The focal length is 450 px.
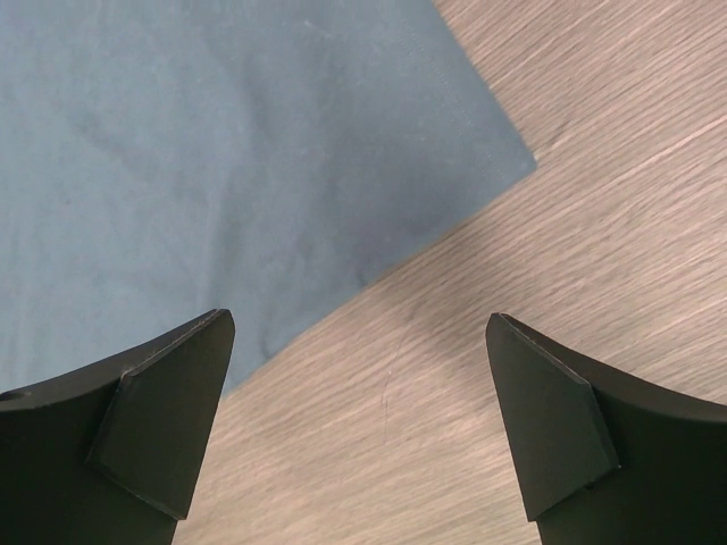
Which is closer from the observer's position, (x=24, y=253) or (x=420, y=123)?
(x=420, y=123)

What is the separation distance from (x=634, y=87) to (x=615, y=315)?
3.97 inches

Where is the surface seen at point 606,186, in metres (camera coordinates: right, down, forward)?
(0.108, -0.038, 0.199)

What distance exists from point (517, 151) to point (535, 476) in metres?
0.149

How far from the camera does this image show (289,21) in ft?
0.760

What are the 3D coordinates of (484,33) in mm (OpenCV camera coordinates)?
(55, -111, 205)

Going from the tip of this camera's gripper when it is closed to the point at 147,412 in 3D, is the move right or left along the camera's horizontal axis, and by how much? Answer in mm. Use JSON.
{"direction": "left", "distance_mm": 44}

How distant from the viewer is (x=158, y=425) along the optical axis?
9.9 cm

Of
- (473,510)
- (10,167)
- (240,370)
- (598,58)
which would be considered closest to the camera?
(598,58)

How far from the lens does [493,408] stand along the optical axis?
23.0cm

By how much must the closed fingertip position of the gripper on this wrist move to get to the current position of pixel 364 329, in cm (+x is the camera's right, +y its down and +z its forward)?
(0.2, 1.4, 9.6)

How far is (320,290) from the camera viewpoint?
0.249 meters

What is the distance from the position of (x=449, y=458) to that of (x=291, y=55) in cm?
23.3

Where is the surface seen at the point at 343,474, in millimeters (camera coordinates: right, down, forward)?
(-13, 120, 263)

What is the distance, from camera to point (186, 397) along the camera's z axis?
0.114 metres

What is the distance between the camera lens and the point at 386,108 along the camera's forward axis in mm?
223

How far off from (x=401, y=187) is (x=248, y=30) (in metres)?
0.121

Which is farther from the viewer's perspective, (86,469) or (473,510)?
(473,510)

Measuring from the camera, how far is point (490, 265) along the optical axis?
0.220m

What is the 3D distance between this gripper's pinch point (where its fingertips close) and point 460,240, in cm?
9.4

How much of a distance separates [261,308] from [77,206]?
0.150 meters

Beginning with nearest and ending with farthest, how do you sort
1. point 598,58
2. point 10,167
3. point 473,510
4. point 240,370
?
point 598,58
point 473,510
point 240,370
point 10,167

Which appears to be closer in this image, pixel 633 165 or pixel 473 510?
pixel 633 165

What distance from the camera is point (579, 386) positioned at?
0.285 feet

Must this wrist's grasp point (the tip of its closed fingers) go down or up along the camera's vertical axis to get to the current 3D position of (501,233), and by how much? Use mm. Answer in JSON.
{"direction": "up", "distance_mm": 37}

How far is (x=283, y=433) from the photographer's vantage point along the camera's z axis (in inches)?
10.69

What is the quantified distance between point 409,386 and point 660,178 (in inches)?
6.11
